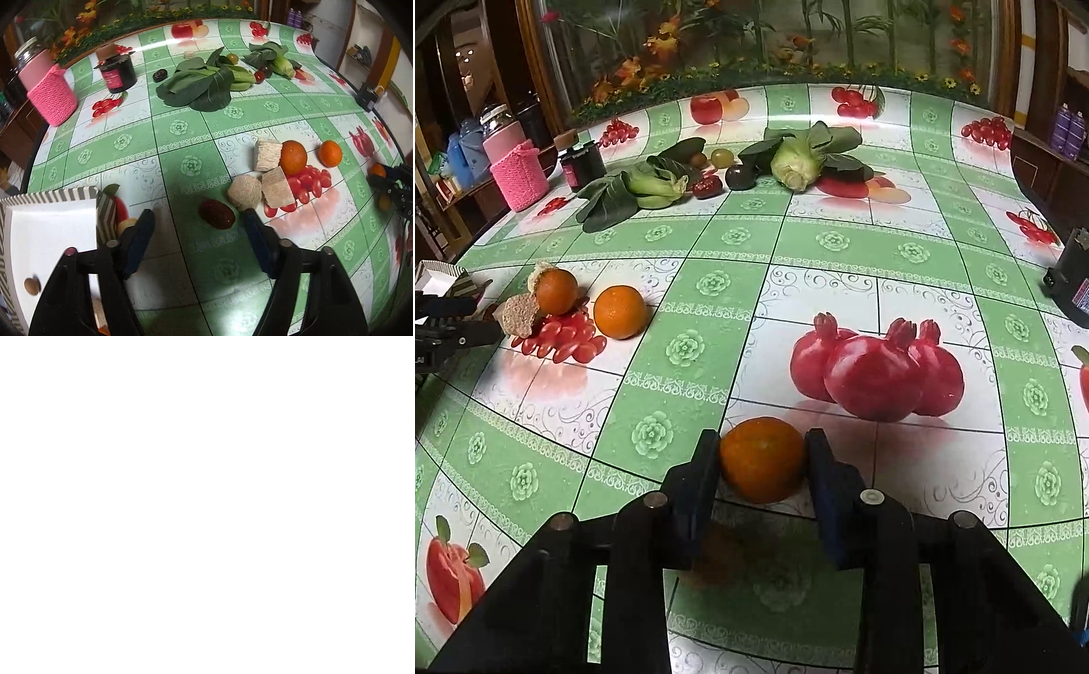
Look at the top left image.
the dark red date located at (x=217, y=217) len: 2.9 cm
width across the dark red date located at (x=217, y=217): 1.9 cm
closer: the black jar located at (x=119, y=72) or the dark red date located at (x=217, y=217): The dark red date
